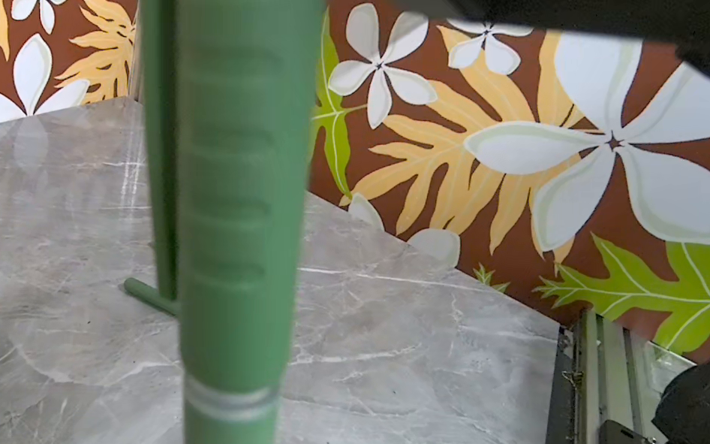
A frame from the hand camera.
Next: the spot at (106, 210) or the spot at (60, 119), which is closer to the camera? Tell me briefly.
Closer: the spot at (106, 210)
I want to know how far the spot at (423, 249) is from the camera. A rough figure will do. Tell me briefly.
The camera is 0.77 metres from the spot at (423, 249).
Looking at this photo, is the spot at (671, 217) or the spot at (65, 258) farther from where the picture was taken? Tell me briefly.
The spot at (671, 217) is deeper.
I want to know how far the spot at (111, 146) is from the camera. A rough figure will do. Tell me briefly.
Looks like 0.64 metres.
